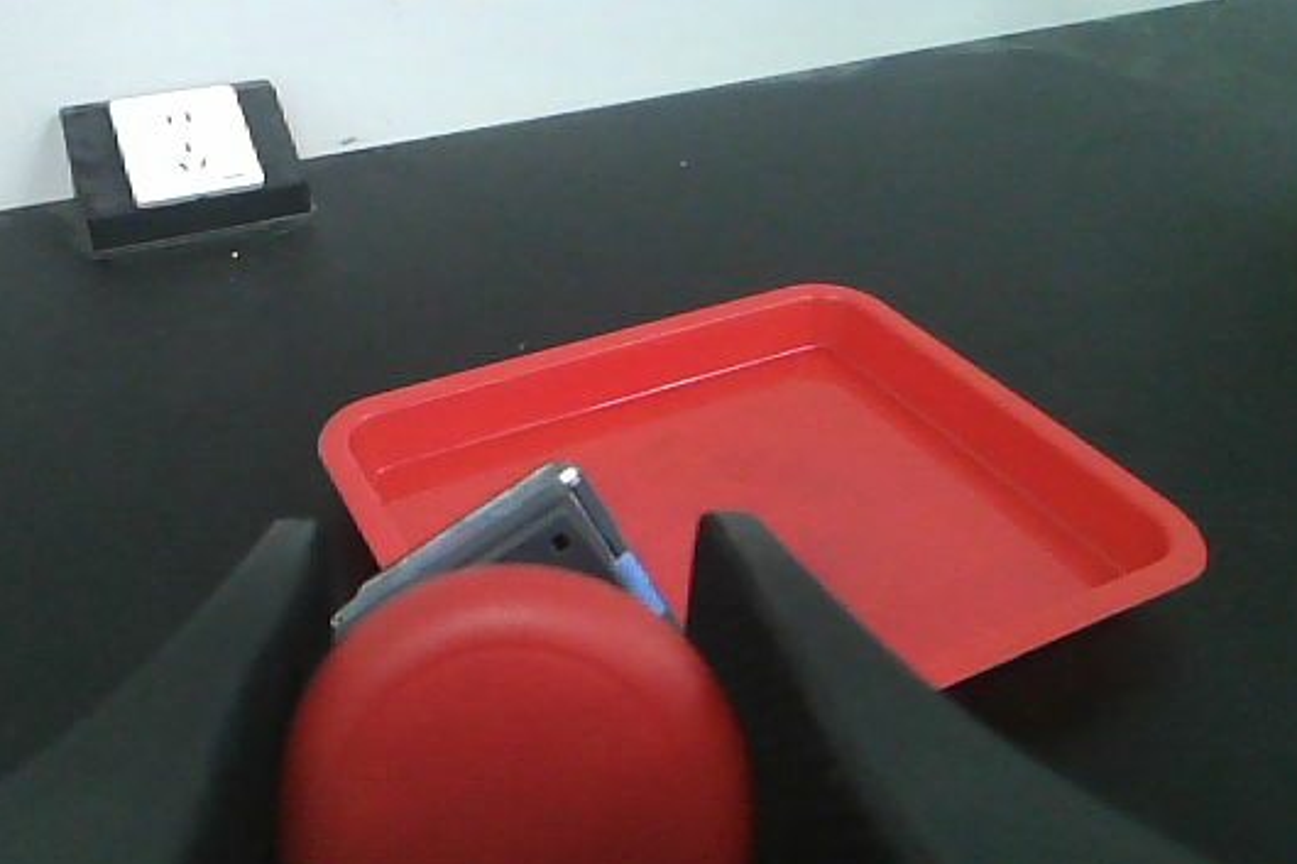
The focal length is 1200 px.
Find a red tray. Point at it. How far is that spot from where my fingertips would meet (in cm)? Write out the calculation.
Where the fingertips would meet: pixel (518, 597), depth ≈ 12.0 cm
Red tray: pixel (980, 534), depth ≈ 56.4 cm
Ahead = object depth - fingertip depth = 56.4 - 12.0 = 44.4 cm
Right of the fingertips ≈ 21.6 cm
Down from the fingertips ≈ 8.1 cm
Distance = √(ahead² + right² + down²) = √(44.4² + 21.6² + 8.1²) = 50.0 cm
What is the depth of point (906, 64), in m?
1.110
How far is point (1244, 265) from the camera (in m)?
0.790
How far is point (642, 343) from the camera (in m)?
0.648
